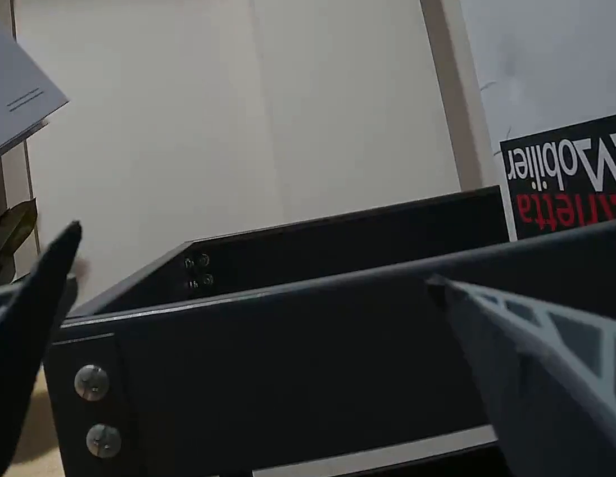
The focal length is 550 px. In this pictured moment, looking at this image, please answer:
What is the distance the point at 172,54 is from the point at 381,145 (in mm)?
732

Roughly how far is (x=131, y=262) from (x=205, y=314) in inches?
63.20

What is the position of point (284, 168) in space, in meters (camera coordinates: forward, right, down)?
(1.552, -0.061, -0.186)

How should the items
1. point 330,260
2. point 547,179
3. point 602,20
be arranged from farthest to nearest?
point 330,260
point 547,179
point 602,20

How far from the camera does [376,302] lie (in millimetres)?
185

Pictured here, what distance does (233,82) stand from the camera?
1704 mm

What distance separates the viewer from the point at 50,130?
5.397 feet

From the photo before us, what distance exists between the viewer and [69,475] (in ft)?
0.603

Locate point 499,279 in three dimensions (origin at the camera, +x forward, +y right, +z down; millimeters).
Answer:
(190, 64, 15)

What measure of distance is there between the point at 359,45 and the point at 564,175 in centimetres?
136.3

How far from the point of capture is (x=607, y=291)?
19.3cm

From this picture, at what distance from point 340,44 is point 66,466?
151.6 cm

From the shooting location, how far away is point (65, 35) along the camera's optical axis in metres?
1.631

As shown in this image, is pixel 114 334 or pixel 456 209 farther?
pixel 456 209

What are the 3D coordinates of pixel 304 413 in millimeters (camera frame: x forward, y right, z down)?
(187, -1, 58)

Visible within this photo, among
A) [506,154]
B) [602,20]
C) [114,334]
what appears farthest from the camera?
[506,154]

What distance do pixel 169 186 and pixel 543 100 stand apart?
1514 mm

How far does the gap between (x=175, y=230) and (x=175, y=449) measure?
5.154 feet

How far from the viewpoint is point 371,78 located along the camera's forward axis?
1.565 metres

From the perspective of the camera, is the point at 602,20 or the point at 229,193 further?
the point at 229,193

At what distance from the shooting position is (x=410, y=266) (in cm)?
18.7

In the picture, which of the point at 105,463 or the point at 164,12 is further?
the point at 164,12

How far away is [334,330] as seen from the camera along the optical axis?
18.5 cm
